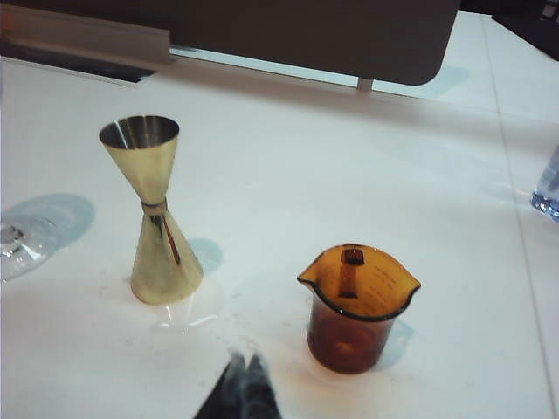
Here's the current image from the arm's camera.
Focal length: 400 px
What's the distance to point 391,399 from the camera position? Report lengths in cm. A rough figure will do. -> 24
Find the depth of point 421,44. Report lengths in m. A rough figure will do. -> 0.55
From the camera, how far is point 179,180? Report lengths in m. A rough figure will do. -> 0.41
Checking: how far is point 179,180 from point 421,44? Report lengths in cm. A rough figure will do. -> 38
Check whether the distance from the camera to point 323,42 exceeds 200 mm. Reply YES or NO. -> YES
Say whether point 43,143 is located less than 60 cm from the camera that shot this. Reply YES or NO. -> YES
